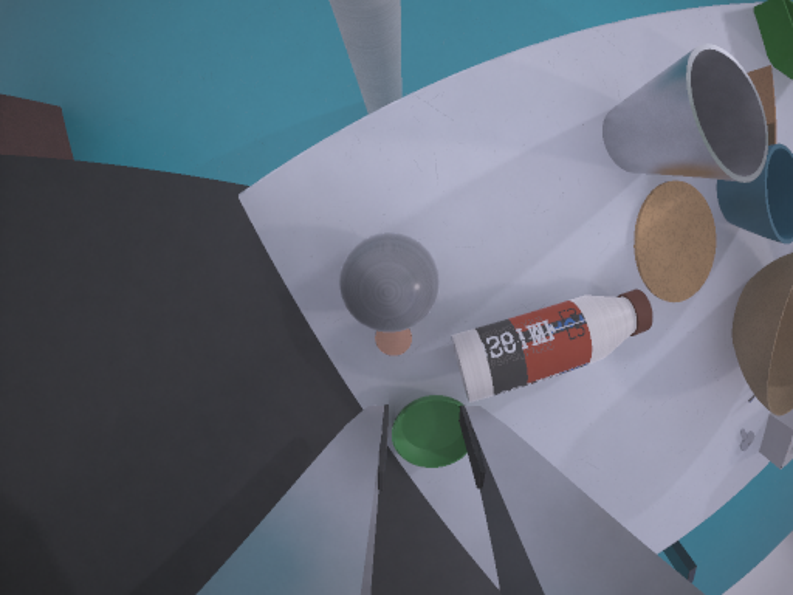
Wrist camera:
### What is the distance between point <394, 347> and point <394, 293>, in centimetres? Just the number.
7

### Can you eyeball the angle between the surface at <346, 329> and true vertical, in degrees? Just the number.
90

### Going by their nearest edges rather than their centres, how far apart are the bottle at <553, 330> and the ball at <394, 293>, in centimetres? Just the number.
2

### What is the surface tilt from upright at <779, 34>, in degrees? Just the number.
0

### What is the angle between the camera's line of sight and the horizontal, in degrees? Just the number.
77

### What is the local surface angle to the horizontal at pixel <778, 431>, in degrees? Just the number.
90

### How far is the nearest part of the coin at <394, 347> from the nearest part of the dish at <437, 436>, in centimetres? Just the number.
3

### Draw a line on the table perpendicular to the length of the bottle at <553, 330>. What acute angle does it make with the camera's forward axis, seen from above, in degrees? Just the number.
16

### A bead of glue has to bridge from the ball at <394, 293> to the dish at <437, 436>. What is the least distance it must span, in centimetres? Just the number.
6

